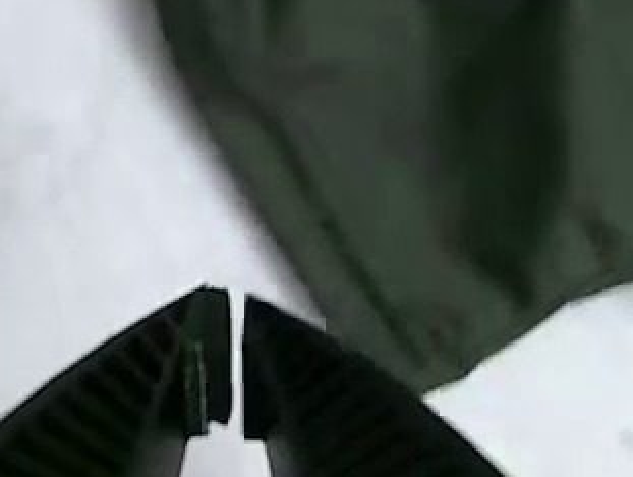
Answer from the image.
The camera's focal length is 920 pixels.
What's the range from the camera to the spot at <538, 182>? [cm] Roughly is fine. 21 cm
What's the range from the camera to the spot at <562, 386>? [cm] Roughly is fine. 23 cm
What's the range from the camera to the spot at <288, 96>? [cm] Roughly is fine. 21 cm
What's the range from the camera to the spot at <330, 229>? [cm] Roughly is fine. 22 cm
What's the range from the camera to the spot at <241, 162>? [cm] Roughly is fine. 22 cm
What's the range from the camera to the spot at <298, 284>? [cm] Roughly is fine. 23 cm
